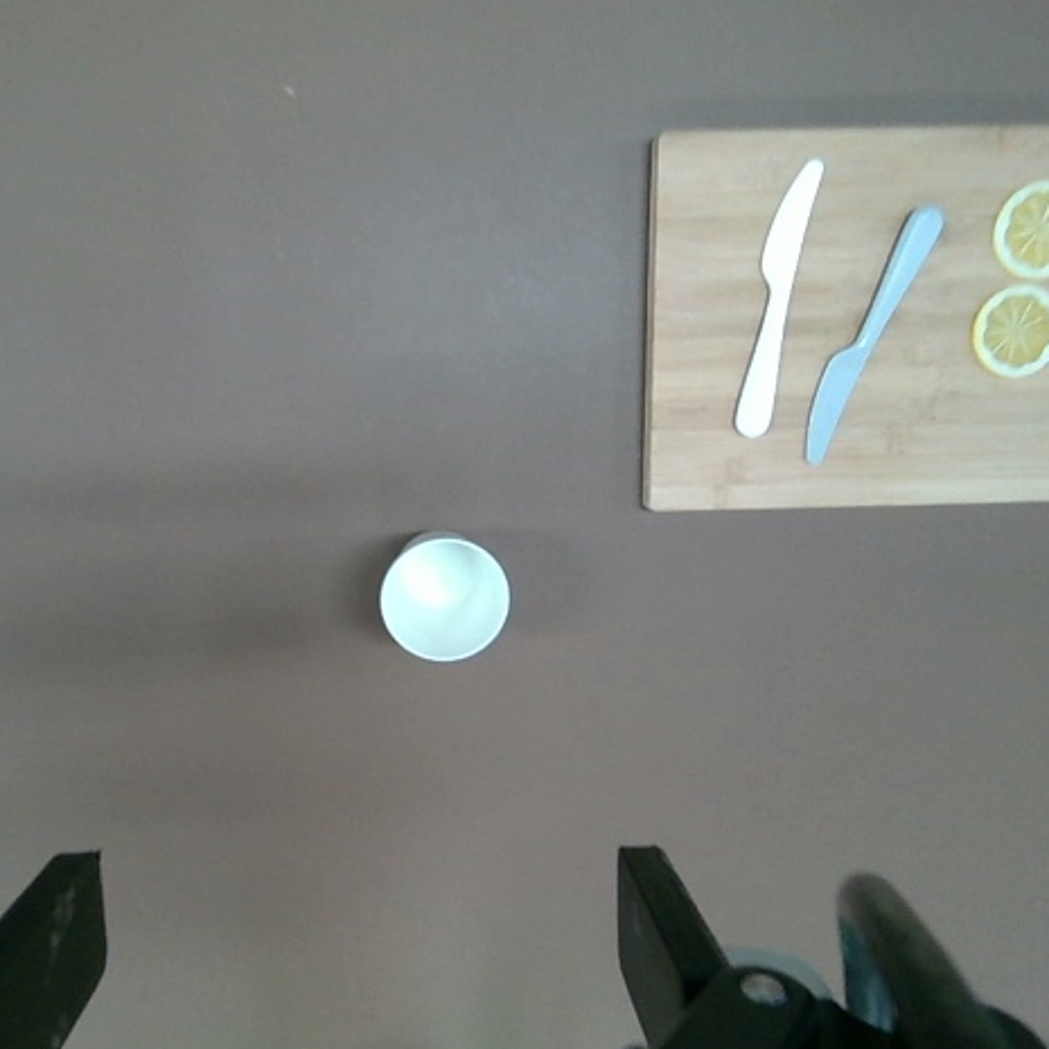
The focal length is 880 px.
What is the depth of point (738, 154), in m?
0.550
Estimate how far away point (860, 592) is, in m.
0.616
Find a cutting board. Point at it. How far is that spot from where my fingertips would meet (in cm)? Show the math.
Where the fingertips would meet: at (360, 862), depth: about 16.4 cm
Cutting board: at (937, 429), depth: about 58.6 cm
Ahead = object depth - fingertip depth = 58.6 - 16.4 = 42.2 cm
Right of the fingertips: about 36.2 cm
Down from the fingertips: about -13.8 cm
Total distance = sqrt(ahead^2 + right^2 + down^2) = sqrt(42.2^2 + 36.2^2 + (-13.8)^2) = 57.3 cm
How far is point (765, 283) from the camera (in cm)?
56.4
